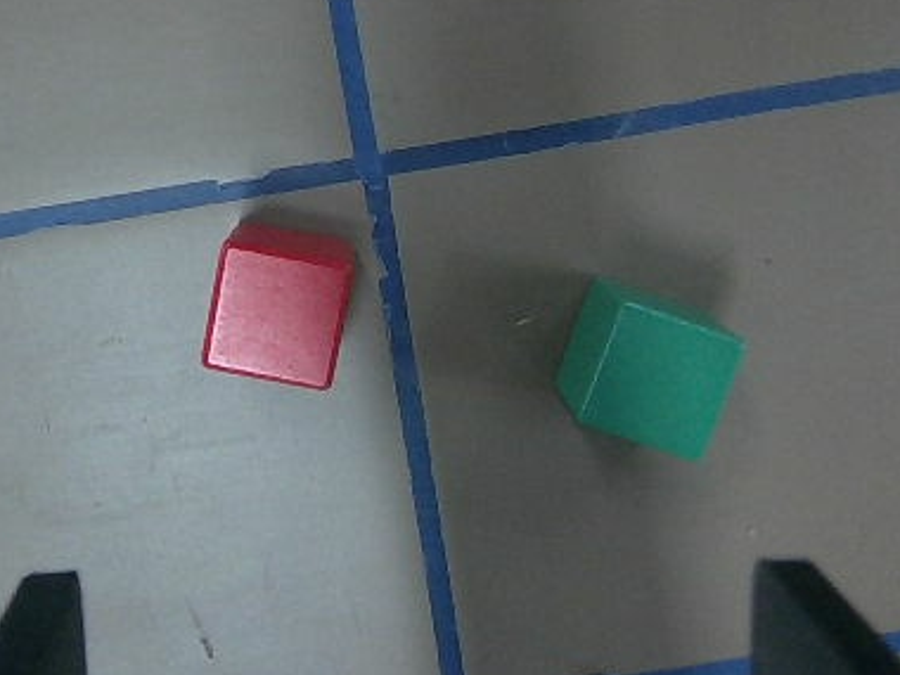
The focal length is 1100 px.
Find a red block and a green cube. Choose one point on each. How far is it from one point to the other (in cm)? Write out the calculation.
Red block: pixel (283, 280), depth ≈ 39.7 cm
Green cube: pixel (645, 375), depth ≈ 40.3 cm
Gap in the image plane ≈ 13.8 cm
Depth gap = 40.3 - 39.7 = 0.6 cm
Straight-line distance = √(gap in the image plane² + depth gap²) = √(13.8² + 0.6²) = 13.8 cm
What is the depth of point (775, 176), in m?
0.443
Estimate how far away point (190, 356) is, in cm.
45.7
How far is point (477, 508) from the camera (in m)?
0.463
